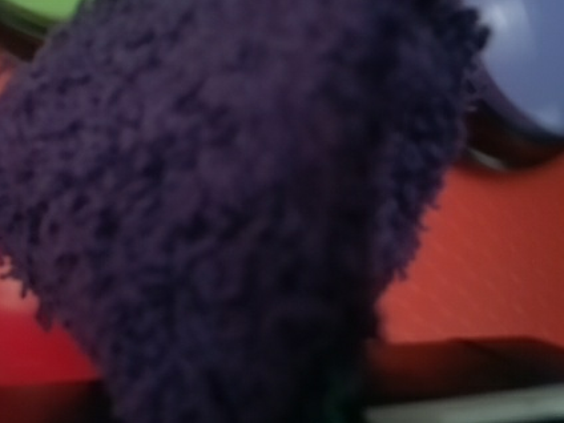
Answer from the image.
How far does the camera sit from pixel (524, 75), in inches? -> That's 5.2 in.
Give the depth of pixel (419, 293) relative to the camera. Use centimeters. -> Depth: 15.6 cm.
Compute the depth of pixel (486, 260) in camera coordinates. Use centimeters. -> Estimated at 16.3 cm.
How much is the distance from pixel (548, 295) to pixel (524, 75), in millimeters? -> Approximately 86 mm.
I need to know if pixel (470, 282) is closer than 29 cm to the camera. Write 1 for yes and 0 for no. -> 1
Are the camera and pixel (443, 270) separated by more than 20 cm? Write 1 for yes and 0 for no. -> 0
